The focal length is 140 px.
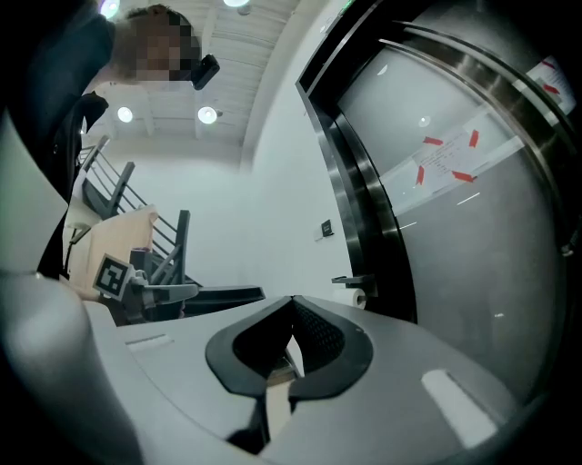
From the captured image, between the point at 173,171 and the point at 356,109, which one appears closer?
the point at 356,109

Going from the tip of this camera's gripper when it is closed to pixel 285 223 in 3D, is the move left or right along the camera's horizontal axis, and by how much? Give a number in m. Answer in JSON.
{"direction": "left", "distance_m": 0.063}

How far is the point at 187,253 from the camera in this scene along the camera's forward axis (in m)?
2.900

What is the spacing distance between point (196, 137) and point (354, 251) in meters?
5.968

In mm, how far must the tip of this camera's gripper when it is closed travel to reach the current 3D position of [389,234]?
721

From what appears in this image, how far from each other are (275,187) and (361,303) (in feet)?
5.342

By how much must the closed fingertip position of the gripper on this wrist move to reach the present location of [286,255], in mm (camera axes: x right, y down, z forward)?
(-42, 208, 1226)

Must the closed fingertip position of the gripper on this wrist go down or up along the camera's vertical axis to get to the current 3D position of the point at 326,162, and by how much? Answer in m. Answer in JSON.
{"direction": "up", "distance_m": 0.459}

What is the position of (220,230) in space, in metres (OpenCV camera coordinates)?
(-1.864, 0.029, 3.356)

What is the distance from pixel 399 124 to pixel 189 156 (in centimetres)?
525.1

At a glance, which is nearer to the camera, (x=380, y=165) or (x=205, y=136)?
(x=380, y=165)

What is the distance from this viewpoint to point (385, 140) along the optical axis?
620 mm

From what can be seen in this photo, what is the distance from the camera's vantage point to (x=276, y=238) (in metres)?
1.582

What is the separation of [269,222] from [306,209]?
0.902 m

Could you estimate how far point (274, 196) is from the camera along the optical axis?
175.3 cm

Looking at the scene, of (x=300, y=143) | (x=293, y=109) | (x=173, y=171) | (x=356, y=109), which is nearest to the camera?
(x=356, y=109)

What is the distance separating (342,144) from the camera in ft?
2.733

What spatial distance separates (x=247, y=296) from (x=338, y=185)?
7.075 ft

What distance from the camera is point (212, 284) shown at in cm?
292.1

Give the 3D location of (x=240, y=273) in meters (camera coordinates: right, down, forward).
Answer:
(-1.279, 1.115, 3.216)

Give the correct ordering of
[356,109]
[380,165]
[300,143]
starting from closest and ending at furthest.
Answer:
[380,165]
[356,109]
[300,143]

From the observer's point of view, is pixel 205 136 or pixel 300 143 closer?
pixel 300 143

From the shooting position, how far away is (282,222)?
4.818ft

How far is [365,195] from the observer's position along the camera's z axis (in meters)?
0.712

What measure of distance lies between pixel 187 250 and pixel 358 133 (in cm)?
390.7

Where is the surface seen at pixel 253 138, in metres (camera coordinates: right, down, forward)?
(-1.230, -2.889, 3.831)

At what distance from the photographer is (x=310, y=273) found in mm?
968
